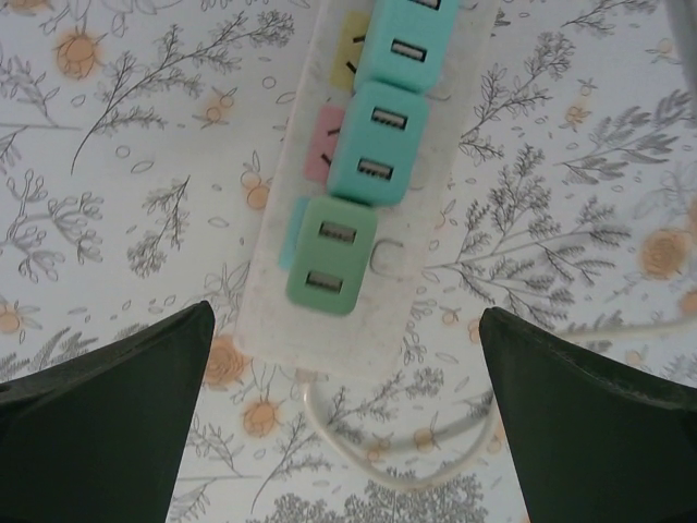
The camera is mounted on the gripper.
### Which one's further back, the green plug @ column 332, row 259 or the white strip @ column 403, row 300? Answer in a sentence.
Seen from the camera, of the green plug @ column 332, row 259 and the white strip @ column 403, row 300 the further one is the white strip.

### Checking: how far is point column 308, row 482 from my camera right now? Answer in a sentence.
In this image, the depth of point column 308, row 482 is roughly 9.4 inches.

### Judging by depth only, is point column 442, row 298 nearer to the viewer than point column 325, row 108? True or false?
False

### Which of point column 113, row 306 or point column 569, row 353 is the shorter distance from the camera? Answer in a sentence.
Depth-wise, of point column 113, row 306 and point column 569, row 353, the nearer is point column 569, row 353.

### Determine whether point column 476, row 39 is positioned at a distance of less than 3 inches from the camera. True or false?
False

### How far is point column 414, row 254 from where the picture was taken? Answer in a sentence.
The camera sees point column 414, row 254 at a depth of 7.9 inches.

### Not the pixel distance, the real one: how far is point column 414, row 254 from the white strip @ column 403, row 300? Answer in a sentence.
Measured in 3D, the distance from point column 414, row 254 to the white strip @ column 403, row 300 is 0.9 inches.

